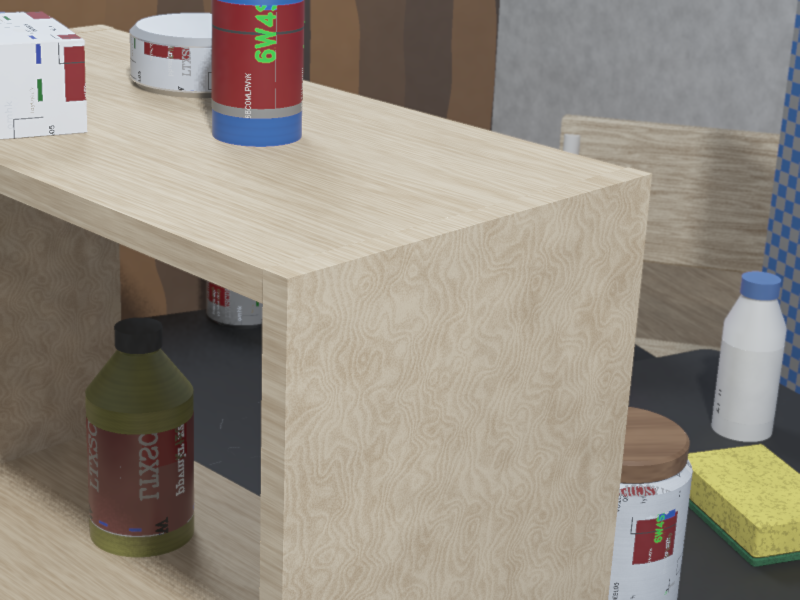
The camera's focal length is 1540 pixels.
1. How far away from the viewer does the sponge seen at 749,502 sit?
1058 millimetres.
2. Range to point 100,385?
970 millimetres.
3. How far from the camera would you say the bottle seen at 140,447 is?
965 millimetres.
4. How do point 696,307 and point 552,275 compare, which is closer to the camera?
Point 552,275.
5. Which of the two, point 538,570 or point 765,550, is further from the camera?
Point 765,550.
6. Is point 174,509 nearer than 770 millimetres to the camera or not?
No.
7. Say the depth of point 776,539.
1038 millimetres.
